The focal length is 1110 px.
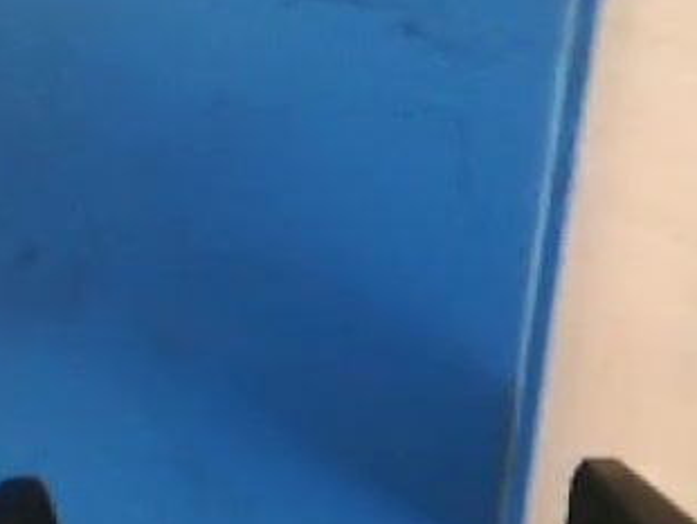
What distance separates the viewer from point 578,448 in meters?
0.14

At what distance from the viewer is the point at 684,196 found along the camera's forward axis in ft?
0.42

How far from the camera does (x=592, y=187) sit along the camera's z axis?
0.438ft

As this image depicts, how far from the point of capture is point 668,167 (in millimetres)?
129

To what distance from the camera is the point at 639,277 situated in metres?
0.13

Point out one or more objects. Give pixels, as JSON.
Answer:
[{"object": "blue binder", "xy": [147, 167]}]

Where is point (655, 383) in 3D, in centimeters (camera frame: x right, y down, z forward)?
(3.6, 1.4, 13.4)

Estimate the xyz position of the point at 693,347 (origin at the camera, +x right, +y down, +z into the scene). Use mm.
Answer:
(40, 10, 131)

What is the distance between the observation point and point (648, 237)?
0.432ft

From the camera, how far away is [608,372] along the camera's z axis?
13.7 centimetres

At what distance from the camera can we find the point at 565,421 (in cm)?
14.1
